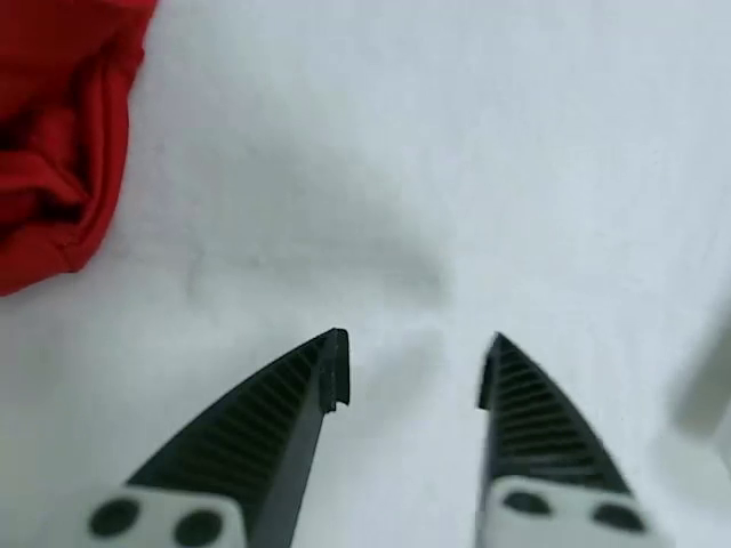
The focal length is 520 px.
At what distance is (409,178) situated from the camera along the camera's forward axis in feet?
0.43

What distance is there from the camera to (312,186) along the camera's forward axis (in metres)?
0.13

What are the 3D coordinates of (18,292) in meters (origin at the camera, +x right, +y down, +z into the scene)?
(-0.094, 0.007, 0.143)

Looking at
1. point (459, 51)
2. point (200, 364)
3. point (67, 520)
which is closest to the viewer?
point (67, 520)

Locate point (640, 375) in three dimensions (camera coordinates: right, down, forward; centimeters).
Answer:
(7.7, 2.9, 14.2)

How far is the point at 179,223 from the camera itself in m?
0.14

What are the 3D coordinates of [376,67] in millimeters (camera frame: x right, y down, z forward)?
(4, -47, 123)

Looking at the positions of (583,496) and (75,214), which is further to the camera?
(75,214)

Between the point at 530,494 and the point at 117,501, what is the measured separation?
0.192 feet

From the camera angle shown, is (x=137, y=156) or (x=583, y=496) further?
(x=137, y=156)

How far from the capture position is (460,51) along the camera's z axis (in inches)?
4.76

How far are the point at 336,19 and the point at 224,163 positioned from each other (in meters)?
0.04

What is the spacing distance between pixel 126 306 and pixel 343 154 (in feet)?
0.24

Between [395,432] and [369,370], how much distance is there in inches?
0.83

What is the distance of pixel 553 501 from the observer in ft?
0.24

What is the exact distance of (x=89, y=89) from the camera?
0.397 ft

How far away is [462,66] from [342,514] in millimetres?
132

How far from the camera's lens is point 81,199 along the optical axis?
127 mm

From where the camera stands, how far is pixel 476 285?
0.449 feet

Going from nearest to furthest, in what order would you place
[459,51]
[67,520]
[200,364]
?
1. [67,520]
2. [459,51]
3. [200,364]

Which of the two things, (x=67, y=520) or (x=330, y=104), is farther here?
(x=330, y=104)

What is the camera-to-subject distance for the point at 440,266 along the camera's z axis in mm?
136
